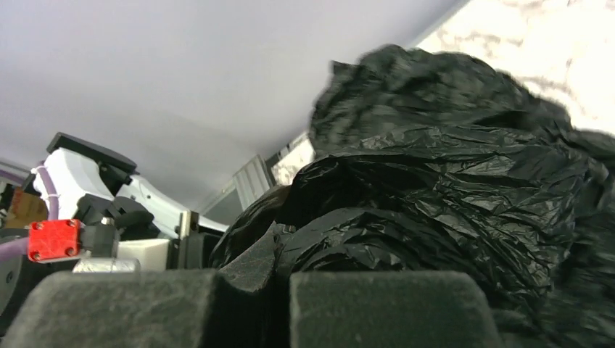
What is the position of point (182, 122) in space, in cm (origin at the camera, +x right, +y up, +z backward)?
(-27.1, 11.4, -67.1)

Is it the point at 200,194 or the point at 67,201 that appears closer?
the point at 67,201

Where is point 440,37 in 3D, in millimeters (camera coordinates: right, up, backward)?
(273, 288, -648)

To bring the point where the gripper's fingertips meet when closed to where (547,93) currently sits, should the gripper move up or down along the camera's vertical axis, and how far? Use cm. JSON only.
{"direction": "up", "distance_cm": 14.8}

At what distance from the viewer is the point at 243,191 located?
79.8cm

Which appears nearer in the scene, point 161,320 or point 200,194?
point 161,320

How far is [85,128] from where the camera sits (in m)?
0.602

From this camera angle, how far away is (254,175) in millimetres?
800

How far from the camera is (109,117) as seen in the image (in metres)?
0.603

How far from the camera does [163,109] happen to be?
0.633 metres

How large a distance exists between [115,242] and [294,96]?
618 millimetres

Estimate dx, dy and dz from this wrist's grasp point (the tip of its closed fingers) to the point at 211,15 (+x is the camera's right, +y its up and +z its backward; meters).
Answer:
(-0.164, 0.297, -0.391)

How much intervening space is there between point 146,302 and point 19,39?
25.33 inches

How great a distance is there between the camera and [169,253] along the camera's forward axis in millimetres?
190

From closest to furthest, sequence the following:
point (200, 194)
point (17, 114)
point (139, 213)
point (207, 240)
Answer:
point (207, 240) < point (139, 213) < point (17, 114) < point (200, 194)

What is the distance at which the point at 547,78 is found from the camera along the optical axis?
49.9cm

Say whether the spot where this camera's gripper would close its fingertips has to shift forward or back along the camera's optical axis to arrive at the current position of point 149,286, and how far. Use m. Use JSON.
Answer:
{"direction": "back", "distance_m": 0.116}

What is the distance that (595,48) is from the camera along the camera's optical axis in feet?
1.564

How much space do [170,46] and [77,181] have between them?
0.315m

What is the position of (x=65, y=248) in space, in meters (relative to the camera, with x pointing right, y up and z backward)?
(-0.110, -0.033, -0.141)

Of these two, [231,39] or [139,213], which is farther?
[231,39]

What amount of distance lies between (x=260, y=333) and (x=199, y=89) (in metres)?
0.644

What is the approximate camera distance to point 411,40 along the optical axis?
0.711 m

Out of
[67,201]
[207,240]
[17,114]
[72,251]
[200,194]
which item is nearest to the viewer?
[72,251]

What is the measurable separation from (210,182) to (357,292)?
2.745 feet

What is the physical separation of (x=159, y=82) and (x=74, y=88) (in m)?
0.139

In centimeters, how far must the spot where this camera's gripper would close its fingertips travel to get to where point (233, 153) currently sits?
66.5
